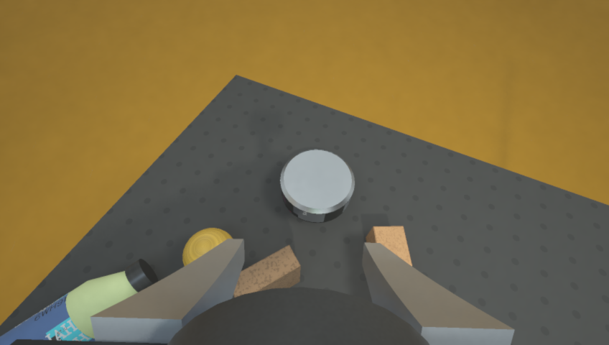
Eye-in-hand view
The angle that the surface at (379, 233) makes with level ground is 1°.
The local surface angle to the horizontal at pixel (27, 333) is 8°.
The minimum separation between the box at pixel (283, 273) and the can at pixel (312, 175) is 0.050 m.
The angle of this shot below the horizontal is 58°.
